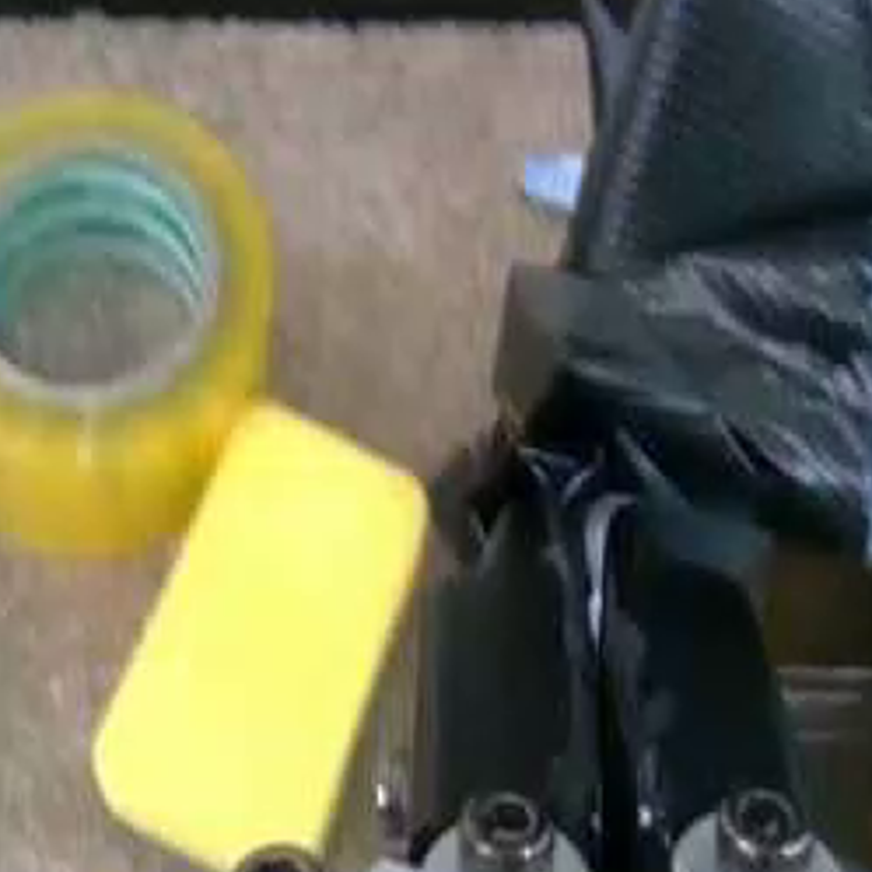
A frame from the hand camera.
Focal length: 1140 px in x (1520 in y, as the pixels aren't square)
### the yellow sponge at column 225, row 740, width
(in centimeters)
Edge to edge, the yellow sponge at column 225, row 740 spans 7 centimeters.

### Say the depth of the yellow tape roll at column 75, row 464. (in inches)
The yellow tape roll at column 75, row 464 lies at roughly 14 inches from the camera.

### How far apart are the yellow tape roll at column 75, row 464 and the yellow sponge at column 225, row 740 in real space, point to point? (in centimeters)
In the real scene, the yellow tape roll at column 75, row 464 and the yellow sponge at column 225, row 740 are separated by 8 centimeters, point to point.

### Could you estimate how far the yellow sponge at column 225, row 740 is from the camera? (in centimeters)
The yellow sponge at column 225, row 740 has a depth from the camera of 34 centimeters.

